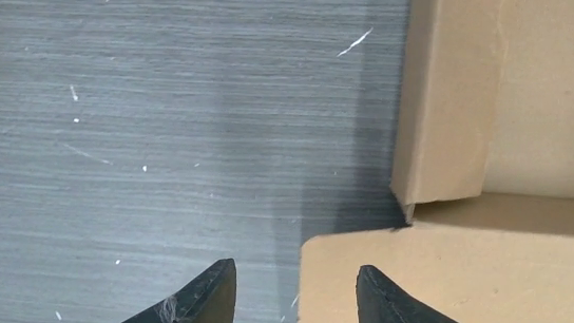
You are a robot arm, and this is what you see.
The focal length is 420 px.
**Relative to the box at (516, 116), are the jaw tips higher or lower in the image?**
Lower.

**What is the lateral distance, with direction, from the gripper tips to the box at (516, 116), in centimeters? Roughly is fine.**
Right by 14 cm.

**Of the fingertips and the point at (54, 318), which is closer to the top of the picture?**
The fingertips.

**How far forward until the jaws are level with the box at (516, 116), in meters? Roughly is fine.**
0.13 m.

